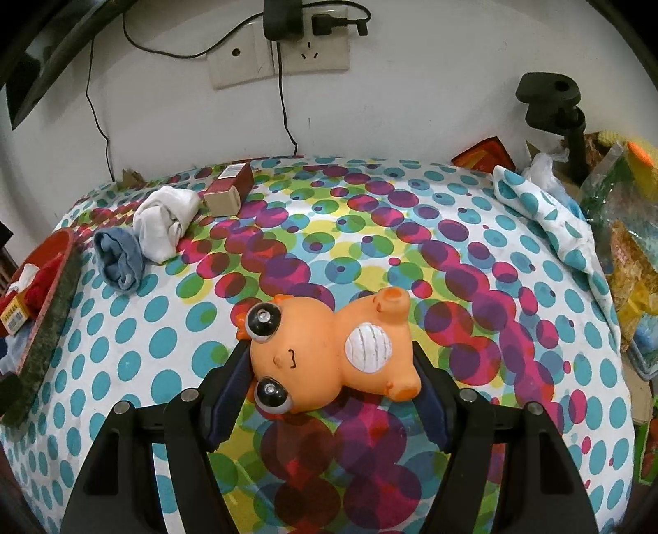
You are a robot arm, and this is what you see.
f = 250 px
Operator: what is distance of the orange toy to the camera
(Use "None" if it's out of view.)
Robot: 9.3 cm.
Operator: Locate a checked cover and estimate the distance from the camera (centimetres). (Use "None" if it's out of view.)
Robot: None
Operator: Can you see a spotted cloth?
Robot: Yes.
